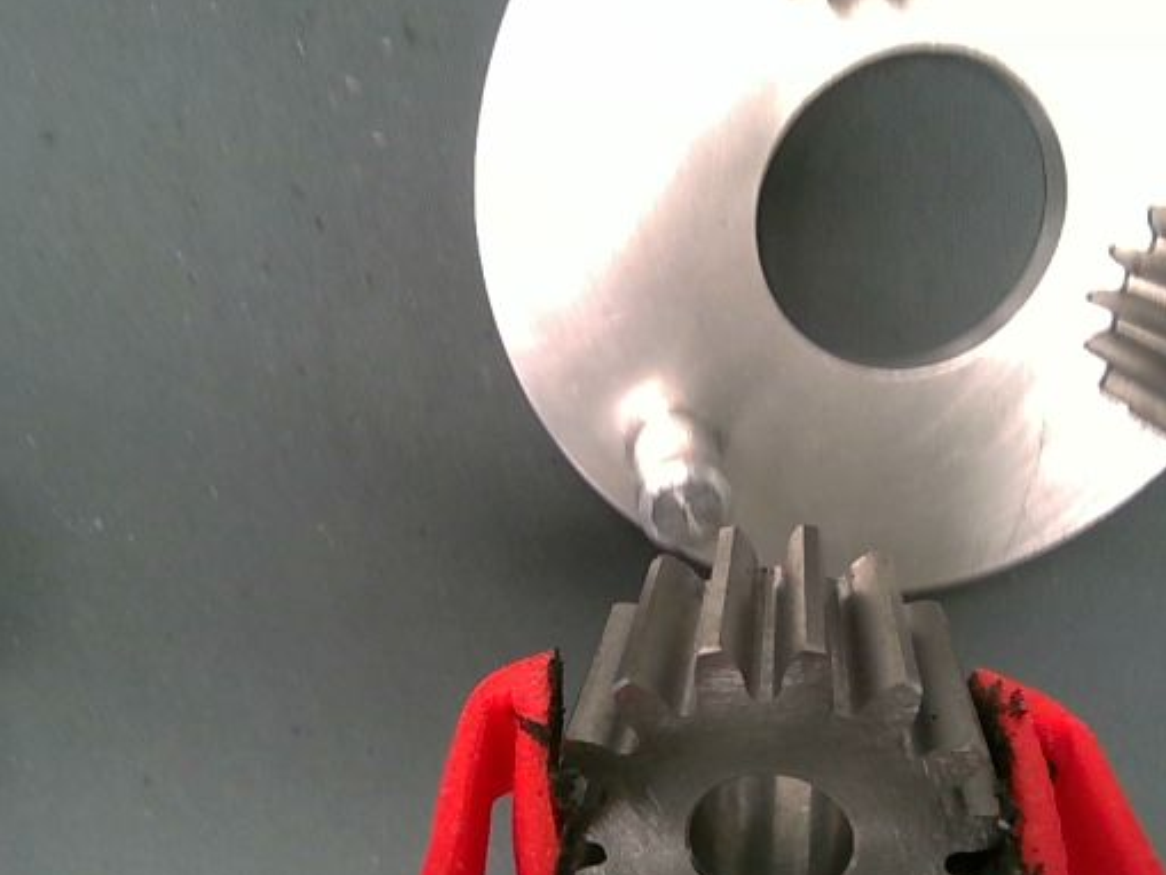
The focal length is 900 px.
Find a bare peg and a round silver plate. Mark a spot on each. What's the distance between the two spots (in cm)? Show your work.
Bare peg: pixel (679, 468), depth ≈ 14.7 cm
Round silver plate: pixel (635, 216), depth ≈ 14.1 cm
Gap in the image plane ≈ 4.0 cm
Depth gap = 14.7 - 14.1 = 0.6 cm
Total distance = √(gap in the image plane² + depth gap²) = √(4.0² + 0.6²) = 4.0 cm
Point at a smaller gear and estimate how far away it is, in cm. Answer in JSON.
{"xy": [768, 830], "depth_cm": 8.9}
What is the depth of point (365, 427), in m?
0.16
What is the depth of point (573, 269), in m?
0.14
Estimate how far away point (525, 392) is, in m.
0.16
